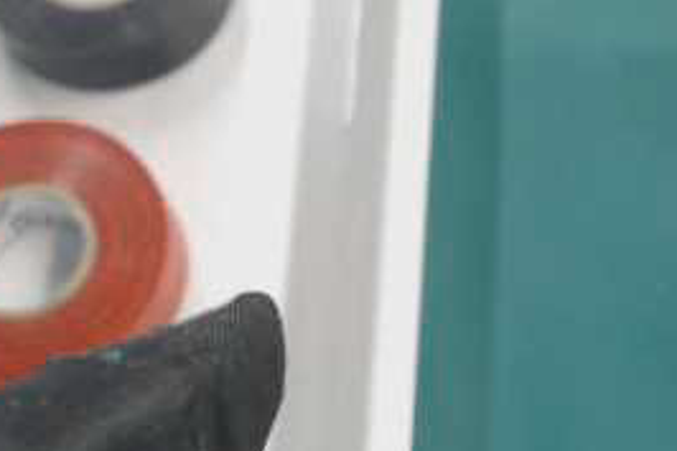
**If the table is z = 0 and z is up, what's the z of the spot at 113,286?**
approximately 22mm

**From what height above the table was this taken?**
approximately 387mm

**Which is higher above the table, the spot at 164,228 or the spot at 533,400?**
the spot at 164,228

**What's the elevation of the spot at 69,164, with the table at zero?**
approximately 24mm

